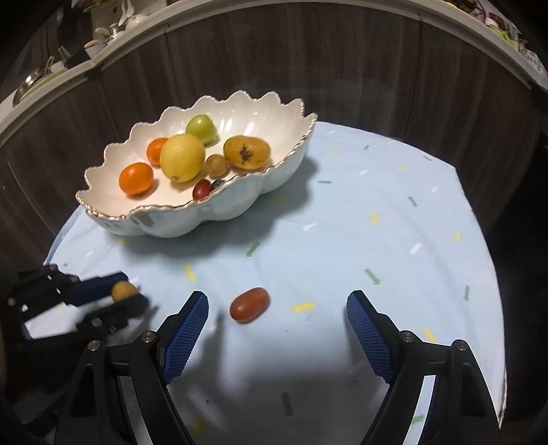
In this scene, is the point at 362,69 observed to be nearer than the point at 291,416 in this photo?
No

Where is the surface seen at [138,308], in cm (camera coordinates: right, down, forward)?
(-10.1, 5.2, 12.3)

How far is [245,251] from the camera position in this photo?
6.77 inches

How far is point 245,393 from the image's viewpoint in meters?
0.103

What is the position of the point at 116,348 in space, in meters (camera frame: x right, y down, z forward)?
(-0.069, 0.048, 0.061)

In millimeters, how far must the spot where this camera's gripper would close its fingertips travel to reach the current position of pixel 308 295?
26

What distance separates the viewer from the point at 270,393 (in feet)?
0.336

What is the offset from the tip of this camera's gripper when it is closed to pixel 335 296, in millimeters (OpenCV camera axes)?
(40, 6, 12)

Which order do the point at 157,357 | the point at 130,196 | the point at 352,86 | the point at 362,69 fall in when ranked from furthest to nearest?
the point at 352,86 → the point at 362,69 → the point at 130,196 → the point at 157,357

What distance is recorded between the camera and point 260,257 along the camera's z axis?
0.548ft

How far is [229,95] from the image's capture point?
0.432 metres

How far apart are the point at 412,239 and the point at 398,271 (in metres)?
0.041

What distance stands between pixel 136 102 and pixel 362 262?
0.773 m

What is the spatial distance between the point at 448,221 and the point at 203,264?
246mm

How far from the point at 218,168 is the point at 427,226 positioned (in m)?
0.229

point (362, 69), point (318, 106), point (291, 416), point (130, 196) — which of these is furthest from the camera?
point (318, 106)

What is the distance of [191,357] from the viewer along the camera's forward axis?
0.118 meters

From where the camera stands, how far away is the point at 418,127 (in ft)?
1.171

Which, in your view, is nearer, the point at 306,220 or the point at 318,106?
the point at 306,220

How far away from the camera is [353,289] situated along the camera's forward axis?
14.2 centimetres

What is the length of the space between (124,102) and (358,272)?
2.730 feet

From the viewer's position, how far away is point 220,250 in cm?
17.4

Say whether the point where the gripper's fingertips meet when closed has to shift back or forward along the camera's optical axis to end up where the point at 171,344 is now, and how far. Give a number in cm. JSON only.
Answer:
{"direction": "back", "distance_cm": 6.0}

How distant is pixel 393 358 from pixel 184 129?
37.0 centimetres

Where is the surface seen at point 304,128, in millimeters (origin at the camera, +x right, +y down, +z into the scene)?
(28, -109, 193)

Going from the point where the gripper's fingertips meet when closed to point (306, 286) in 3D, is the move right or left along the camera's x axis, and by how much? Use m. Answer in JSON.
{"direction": "right", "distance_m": 0.020}

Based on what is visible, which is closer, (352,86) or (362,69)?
(362,69)
